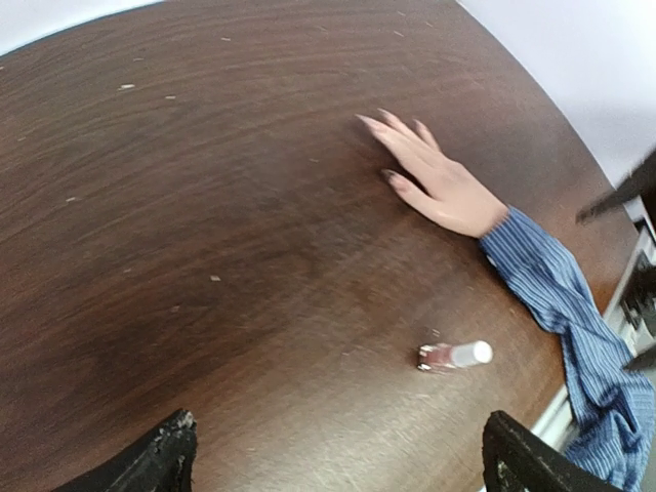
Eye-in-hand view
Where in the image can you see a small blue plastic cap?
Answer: I don't see any small blue plastic cap in this image.
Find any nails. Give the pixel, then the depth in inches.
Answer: (388, 176), 13.7 inches
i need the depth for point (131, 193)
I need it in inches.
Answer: 10.1 inches.
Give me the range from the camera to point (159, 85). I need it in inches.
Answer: 12.0 inches.
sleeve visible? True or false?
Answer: True.
